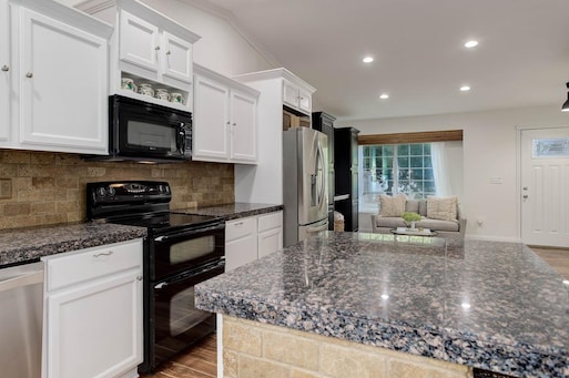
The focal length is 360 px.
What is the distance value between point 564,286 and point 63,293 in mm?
1775

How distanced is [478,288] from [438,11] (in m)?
3.17

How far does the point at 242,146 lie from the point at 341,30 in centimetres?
155

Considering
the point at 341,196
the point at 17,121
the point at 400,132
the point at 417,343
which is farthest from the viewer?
the point at 400,132

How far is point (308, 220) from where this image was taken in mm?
3600

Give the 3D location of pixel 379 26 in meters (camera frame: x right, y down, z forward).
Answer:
(0.92, -1.58, 3.54)

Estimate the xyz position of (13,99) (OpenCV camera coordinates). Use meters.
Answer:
(-1.25, -0.42, 1.59)

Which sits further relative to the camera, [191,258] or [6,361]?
[191,258]

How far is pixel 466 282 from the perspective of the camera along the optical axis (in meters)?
0.86

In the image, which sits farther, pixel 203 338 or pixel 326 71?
pixel 326 71

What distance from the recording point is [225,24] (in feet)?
11.5

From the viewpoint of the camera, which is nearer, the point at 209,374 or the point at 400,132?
the point at 209,374

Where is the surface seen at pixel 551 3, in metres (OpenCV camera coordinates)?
(2.24, -1.56, 3.15)

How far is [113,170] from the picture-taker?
2.42 m

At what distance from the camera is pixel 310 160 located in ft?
11.9

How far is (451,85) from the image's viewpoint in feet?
17.9

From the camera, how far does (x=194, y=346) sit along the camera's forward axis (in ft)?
7.89

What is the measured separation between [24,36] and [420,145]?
7369mm

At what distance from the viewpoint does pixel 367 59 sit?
4.39m

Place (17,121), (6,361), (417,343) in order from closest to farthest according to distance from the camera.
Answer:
1. (417,343)
2. (6,361)
3. (17,121)

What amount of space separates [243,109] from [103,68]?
1.52m

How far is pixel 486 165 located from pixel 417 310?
7399 mm

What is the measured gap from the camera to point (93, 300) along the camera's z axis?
1.68 metres
